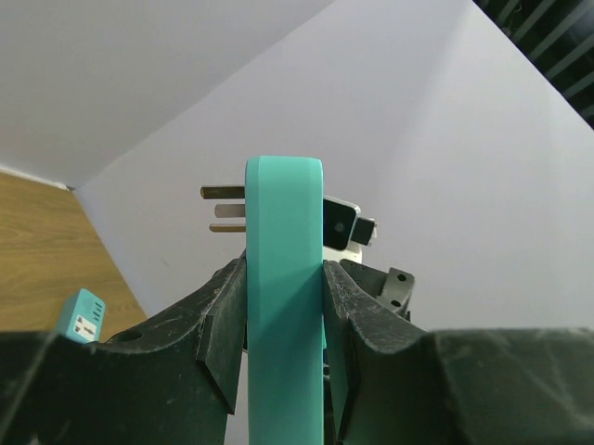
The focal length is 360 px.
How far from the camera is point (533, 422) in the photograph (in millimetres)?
29

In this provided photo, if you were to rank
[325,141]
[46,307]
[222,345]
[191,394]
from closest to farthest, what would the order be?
[191,394], [222,345], [46,307], [325,141]

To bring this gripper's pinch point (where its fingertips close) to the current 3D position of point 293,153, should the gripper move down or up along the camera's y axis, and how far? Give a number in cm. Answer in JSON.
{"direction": "up", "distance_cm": 17.7}

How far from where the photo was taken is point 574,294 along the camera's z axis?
0.704 meters

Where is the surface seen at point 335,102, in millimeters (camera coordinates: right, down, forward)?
(78, -272, 788)

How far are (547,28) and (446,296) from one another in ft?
9.503

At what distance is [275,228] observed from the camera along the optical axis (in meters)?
0.141

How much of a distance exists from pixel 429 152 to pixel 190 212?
52.7 centimetres

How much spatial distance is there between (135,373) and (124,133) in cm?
81.8

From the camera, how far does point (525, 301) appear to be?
711 mm

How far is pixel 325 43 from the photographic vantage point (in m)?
0.800

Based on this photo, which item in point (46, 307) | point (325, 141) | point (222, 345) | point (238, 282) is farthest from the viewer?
point (325, 141)

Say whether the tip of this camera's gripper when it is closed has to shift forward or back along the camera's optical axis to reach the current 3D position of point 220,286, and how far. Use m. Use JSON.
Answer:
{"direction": "back", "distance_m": 0.036}

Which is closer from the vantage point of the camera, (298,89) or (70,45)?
(70,45)

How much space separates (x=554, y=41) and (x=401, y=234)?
2839 millimetres

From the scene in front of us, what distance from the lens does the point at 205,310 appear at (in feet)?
0.305

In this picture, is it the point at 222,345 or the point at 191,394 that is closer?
the point at 191,394

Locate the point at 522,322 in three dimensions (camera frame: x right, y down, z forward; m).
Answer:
(0.440, 0.186, 0.709)

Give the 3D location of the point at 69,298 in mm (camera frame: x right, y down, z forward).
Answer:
(-359, 111, 560)

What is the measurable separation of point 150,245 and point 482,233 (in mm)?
700

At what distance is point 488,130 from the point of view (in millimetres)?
752

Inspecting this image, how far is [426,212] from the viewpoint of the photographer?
2.450ft

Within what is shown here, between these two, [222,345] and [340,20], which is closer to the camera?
[222,345]

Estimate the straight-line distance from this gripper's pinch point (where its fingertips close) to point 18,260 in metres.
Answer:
0.556

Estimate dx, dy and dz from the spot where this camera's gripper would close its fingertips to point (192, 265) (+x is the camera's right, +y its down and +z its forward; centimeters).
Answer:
(-22.5, 6.6, 63.4)

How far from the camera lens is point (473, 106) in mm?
761

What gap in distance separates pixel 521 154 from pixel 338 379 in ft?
2.648
